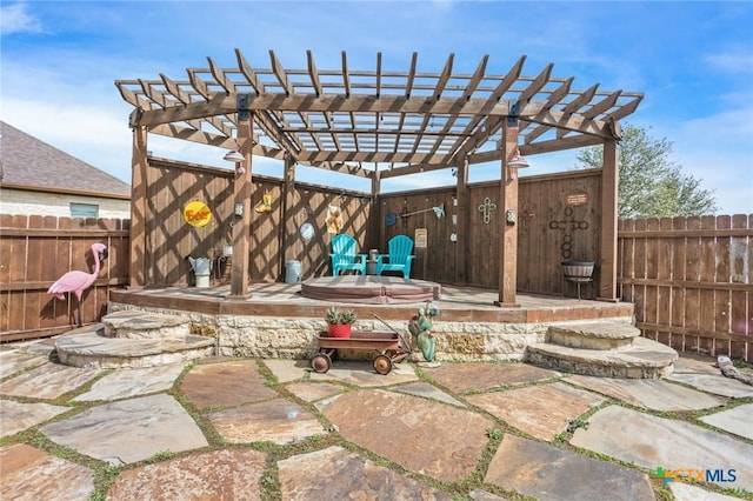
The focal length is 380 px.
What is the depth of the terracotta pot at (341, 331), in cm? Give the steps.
Edge pixels: (327, 330), (351, 331)
Actual span ≈ 22.3 cm
Apparent span = √((351 - 327)² + (331 - 330)²) = 24 px
Distance = focal length × actual span / apparent span = 380 × 22.3 / 24 = 353.1 cm
